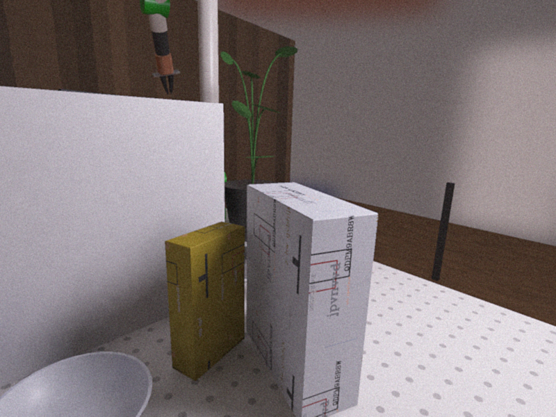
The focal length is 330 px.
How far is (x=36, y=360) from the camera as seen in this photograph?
1.189ft

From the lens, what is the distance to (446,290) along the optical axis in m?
0.578

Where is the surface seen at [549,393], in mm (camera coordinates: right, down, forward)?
(295, 201, 358)

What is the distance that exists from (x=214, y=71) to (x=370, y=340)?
0.723 metres

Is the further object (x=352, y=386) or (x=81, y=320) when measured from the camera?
(x=81, y=320)

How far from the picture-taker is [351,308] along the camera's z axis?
0.978 ft

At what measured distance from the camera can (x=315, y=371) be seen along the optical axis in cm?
29.9

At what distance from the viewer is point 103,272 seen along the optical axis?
15.61 inches

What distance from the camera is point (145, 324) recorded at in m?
0.450

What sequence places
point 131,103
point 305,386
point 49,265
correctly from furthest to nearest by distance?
point 131,103 → point 49,265 → point 305,386

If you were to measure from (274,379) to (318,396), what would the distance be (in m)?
0.069

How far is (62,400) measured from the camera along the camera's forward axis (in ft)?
1.057

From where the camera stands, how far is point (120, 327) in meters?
0.425

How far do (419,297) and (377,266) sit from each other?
0.128 meters

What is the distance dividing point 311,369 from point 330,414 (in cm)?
6.5

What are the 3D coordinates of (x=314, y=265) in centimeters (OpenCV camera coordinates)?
(3.0, 4.6, 26.9)

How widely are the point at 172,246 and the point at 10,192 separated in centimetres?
16.2

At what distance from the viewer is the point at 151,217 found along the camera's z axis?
1.401ft

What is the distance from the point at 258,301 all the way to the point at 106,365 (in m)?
0.172

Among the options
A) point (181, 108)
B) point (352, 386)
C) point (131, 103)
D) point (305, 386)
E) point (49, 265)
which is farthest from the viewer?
point (181, 108)

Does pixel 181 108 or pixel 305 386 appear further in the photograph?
pixel 181 108

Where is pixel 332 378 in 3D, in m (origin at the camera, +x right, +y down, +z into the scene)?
(0.051, 0.160, 0.310)

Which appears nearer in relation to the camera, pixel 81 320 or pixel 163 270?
pixel 81 320
